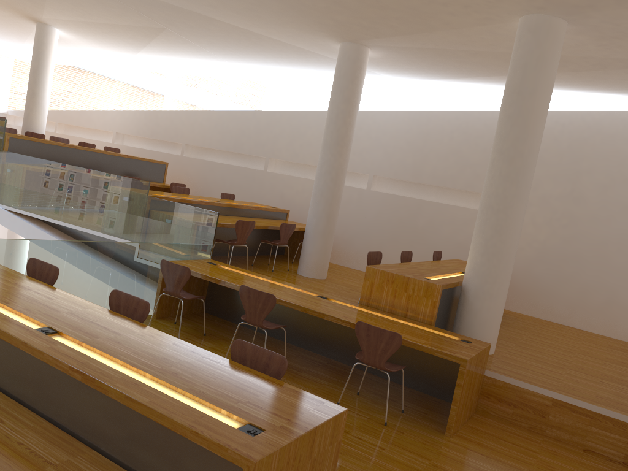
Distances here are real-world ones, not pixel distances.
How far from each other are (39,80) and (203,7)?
210 inches

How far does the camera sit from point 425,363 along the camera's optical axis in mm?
4884

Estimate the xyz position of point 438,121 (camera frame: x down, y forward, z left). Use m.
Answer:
(-1.81, 8.66, -1.99)

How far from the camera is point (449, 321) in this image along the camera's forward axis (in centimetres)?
542

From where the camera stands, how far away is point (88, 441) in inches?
98.0

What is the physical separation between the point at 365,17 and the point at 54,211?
4.77 m

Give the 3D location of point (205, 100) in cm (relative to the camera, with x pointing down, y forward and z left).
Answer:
(-281, 1131, 226)

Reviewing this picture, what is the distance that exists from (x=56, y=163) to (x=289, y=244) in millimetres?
3865

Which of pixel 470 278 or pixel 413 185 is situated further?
pixel 413 185

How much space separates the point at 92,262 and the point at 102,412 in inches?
112

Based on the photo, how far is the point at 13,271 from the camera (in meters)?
4.04

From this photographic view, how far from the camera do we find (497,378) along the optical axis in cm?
460

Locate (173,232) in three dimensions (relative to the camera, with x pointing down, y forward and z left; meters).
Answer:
(-0.03, 6.46, 1.66)

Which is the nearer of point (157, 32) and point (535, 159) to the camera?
point (535, 159)

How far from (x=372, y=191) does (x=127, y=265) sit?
4921 mm

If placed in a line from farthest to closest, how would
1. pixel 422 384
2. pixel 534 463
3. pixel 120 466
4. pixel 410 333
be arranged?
pixel 422 384 → pixel 410 333 → pixel 534 463 → pixel 120 466

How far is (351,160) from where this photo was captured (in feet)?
31.0

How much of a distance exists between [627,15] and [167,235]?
16.8 feet

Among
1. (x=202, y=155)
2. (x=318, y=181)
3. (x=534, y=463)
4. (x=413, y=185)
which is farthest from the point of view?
(x=202, y=155)

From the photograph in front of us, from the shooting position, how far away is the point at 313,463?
244 cm

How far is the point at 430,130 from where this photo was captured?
873 cm

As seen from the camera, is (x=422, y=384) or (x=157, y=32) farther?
(x=157, y=32)

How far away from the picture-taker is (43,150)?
27.6 ft
